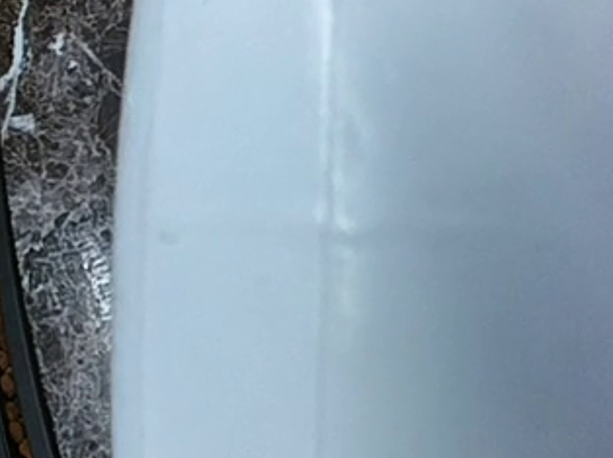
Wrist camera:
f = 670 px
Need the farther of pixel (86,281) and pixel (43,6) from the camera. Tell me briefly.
Pixel (43,6), I'd say.

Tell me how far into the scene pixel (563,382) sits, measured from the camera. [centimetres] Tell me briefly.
Roughly 5.2 cm.

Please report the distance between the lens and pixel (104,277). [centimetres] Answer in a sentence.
I'd estimate 23.2 cm.

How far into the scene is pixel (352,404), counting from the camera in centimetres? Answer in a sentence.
That's 5.1 cm.

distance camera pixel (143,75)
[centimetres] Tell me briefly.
Looks like 6.2 cm.

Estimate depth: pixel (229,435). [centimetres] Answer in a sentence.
The depth is 5.4 cm.

